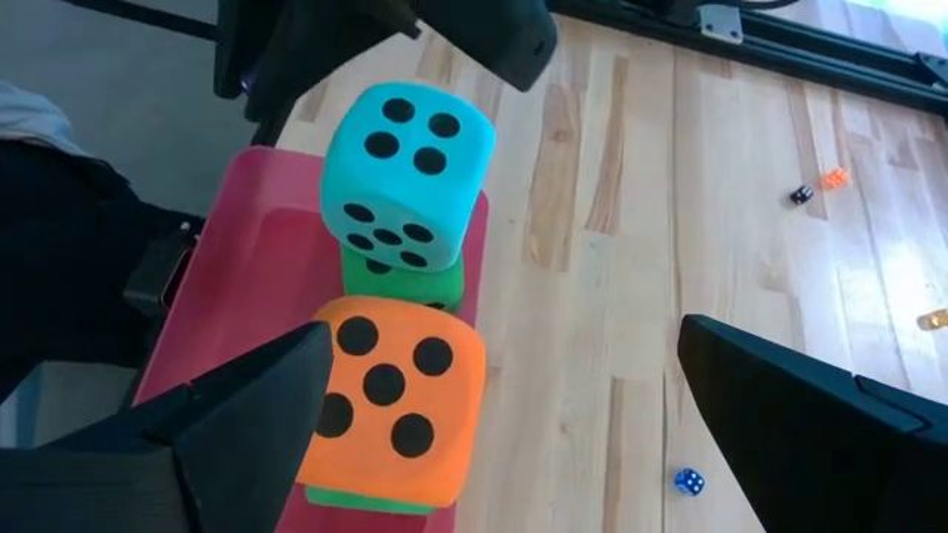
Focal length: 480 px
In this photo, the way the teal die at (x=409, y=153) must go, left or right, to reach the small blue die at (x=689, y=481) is right.
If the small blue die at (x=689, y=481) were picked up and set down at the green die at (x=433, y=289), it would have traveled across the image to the left.
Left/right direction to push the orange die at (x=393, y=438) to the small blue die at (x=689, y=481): right.
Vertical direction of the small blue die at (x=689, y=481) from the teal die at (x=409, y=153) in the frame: down
